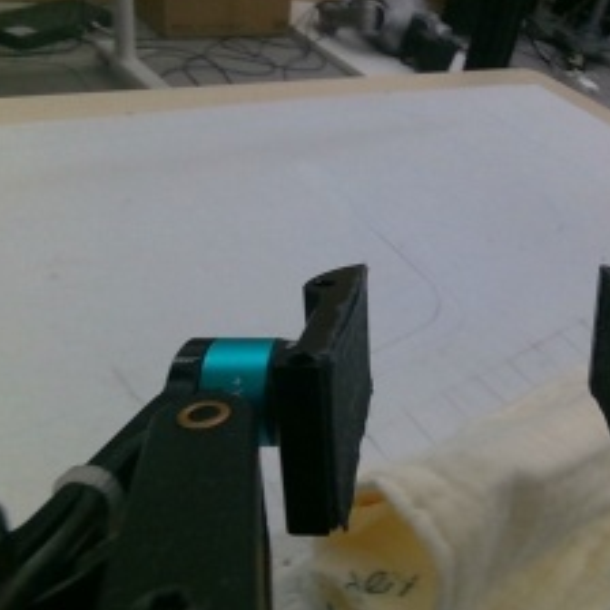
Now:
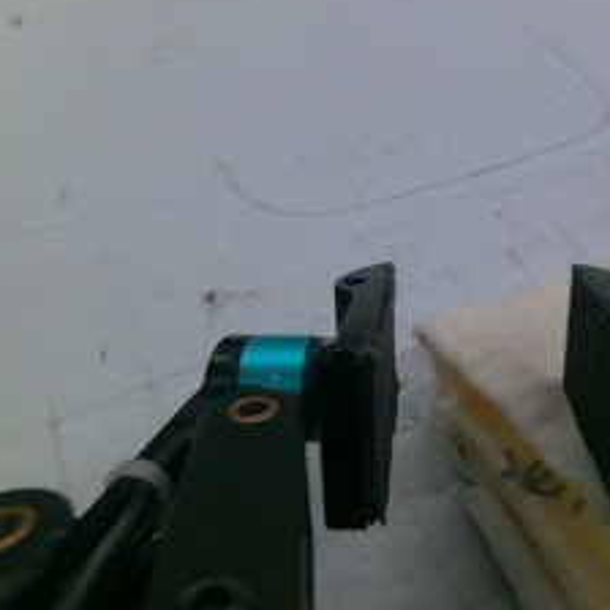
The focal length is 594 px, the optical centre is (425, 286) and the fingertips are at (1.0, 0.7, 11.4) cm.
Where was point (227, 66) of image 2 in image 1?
[119, 278]
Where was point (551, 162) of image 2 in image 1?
[396, 352]
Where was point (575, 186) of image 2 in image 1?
[416, 372]
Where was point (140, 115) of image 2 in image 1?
[40, 332]
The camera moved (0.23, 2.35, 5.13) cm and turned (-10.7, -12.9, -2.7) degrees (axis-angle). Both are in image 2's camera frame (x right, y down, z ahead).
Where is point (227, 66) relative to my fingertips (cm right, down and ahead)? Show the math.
In image 1: (119, 278)
Lens distortion: small
With the camera's turn undone = (119, 278) rotated by (10.7, 12.9, 2.7) degrees = (272, 160)
Disparity in y = 160 − 66 = 94 px
Pixels from centre = 160 − 286 = -126 px
Depth = (focal length × move down − pixels from centre × move ahead) ÷ disparity = (594 × 2.35 − (-126) × 5.13) ÷ 94 = (1395.9 − (-646.38)) ÷ 94 = 2042.28 ÷ 94 = 21.7 cm
Right of the camera = (x − centre x) × depth ÷ focal length = (227 − 425) × 21.7 ÷ 594 = -7.2 cm
Down from the camera = (y − centre y) × depth ÷ focal length = (66 − 286) × 21.7 ÷ 594 = -8.0 cm
From the fingertips = (right, down, depth) − fingertips = (-7.2, -8.0, 21.7) − (1.0, 0.7, 11.4) = (-8.2, -8.7, 10.3) cm
Between the fingers? no
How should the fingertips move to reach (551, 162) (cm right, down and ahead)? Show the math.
In image 1: (396, 352)
Lens distortion: small
With the camera's turn undone = (396, 352) rotated by (10.7, 12.9, 2.7) degrees = (531, 242)
Disparity in y = 242 − 162 = 80 px
Pixels from centre = 242 − 286 = -44 px
Depth = (focal length × move down − pixels from centre × move ahead) ÷ disparity = (594 × 2.35 − (-44) × 5.13) ÷ 80 = (1395.9 − (-225.72)) ÷ 80 = 1621.62 ÷ 80 = 20.3 cm
Right of the camera = (x − centre x) × depth ÷ focal length = (551 − 425) × 20.3 ÷ 594 = 4.3 cm
Down from the camera = (y − centre y) × depth ÷ focal length = (162 − 286) × 20.3 ÷ 594 = -4.2 cm
From the fingertips = (right, down, depth) − fingertips = (4.3, -4.2, 20.3) − (1.0, 0.7, 11.4) = (3.3, -4.9, 8.9) cm
Between the fingers? no
